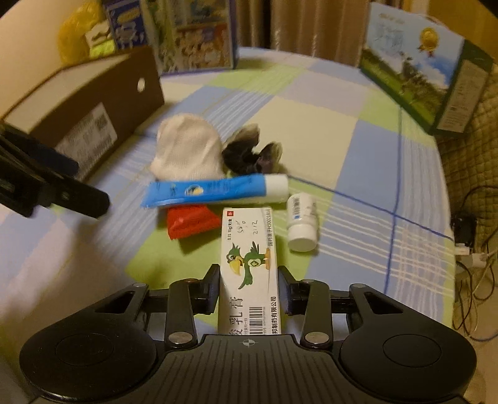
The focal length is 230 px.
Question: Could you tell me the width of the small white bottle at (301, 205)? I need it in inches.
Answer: 1.0 in

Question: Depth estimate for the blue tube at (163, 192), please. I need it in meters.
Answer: 0.217 m

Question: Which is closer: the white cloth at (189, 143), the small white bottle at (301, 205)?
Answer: the small white bottle

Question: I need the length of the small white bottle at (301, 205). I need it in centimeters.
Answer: 5.2 cm

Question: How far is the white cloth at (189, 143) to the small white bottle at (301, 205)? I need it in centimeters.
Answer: 13.5 cm

